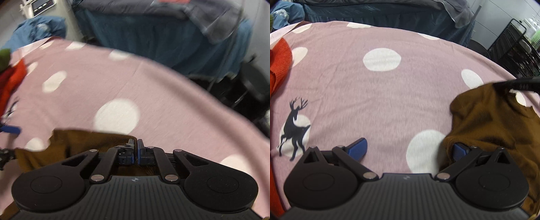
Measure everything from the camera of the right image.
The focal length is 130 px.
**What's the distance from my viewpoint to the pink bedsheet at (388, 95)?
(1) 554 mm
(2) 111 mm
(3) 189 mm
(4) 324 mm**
3

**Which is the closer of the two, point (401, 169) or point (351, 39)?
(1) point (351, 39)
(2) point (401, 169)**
2

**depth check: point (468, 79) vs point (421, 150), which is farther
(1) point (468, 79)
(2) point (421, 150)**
1

